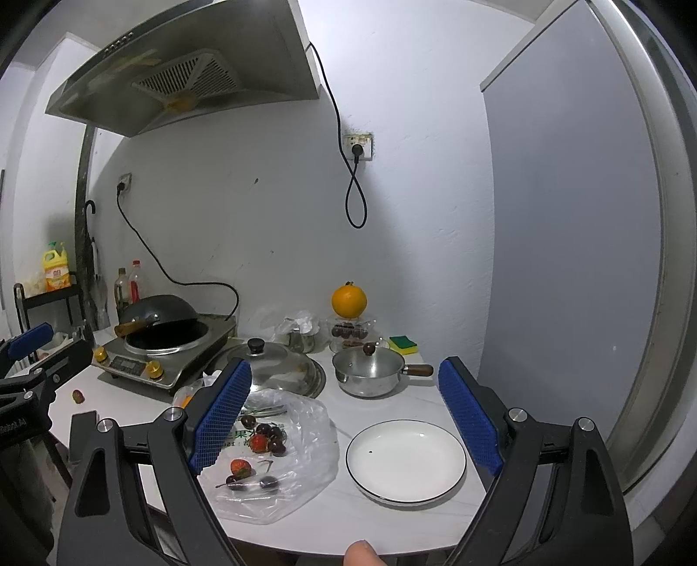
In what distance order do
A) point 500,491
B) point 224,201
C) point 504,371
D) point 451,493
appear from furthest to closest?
point 224,201 → point 504,371 → point 451,493 → point 500,491

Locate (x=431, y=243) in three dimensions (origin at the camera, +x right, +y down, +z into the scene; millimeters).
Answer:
(280, -137, 826)

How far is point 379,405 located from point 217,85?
105.6 centimetres

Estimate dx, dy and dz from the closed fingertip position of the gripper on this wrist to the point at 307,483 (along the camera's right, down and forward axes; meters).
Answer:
(-0.055, 0.251, 0.180)

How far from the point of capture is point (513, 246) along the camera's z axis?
1.696 feet

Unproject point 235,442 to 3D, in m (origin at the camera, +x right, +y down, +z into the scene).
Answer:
(-0.196, 0.283, 0.398)

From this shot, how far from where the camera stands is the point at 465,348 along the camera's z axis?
880mm

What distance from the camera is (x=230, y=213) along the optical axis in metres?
0.839

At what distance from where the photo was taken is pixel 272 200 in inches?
32.52

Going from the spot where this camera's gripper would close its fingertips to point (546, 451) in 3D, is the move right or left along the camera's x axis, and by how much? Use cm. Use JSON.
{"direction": "right", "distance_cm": 6.1}

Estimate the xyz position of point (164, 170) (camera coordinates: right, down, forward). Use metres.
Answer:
(-0.712, -0.457, 0.818)

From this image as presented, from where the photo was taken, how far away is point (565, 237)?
0.340 metres

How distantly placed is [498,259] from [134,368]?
0.919 meters

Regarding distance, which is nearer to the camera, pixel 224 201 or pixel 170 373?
pixel 170 373

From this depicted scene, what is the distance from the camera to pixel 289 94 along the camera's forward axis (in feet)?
2.401

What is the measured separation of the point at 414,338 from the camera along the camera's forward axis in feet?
2.894

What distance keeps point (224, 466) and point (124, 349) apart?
17.77 inches

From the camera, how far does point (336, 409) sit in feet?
1.716

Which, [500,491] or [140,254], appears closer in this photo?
[500,491]

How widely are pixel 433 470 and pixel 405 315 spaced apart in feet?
1.890

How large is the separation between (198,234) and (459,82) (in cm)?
111.4

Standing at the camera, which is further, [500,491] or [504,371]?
[504,371]

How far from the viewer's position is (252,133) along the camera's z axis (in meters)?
0.786

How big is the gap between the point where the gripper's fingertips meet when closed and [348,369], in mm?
515

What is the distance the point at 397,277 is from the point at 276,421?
56.8cm

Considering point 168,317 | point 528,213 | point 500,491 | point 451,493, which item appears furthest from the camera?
point 168,317

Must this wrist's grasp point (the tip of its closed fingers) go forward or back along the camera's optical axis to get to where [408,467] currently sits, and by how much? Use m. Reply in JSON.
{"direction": "forward", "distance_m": 0.215}
